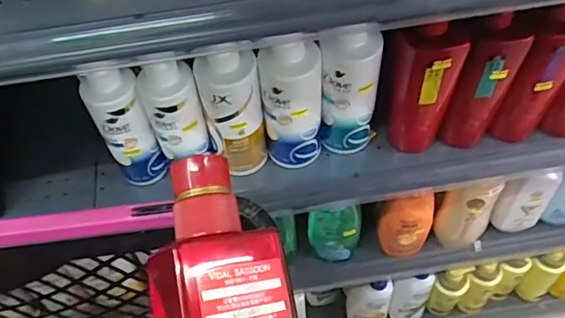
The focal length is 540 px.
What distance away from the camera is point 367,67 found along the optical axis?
65.3 centimetres

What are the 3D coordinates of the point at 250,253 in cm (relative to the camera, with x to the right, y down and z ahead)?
(-1.6, 4.8, 27.2)

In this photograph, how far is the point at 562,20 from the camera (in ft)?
1.986

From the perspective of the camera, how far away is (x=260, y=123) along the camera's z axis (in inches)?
27.54

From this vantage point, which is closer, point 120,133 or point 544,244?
point 120,133

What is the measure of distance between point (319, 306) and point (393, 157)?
581mm

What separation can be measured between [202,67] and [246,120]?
89 millimetres

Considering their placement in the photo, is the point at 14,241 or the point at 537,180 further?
the point at 537,180

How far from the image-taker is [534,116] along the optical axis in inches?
28.82

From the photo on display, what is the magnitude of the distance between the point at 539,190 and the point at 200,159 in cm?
81.6

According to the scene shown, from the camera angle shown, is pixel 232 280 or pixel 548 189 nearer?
pixel 232 280

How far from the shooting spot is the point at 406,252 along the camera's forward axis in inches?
40.50

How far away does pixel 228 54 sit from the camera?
0.611 meters

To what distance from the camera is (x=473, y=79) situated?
0.655m

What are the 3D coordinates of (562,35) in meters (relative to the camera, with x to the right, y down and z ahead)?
(0.321, -0.141, 0.620)

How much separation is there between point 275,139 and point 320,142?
8.1cm

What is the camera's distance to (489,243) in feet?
3.509

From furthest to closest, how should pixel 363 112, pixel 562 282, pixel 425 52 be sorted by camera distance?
pixel 562 282 > pixel 363 112 > pixel 425 52

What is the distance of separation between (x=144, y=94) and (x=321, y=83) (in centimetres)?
21.5

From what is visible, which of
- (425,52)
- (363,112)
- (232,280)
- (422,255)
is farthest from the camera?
(422,255)

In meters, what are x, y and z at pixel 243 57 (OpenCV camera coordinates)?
(-0.045, -0.119, 0.634)

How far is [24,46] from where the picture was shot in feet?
1.617

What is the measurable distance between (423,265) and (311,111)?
21.74 inches
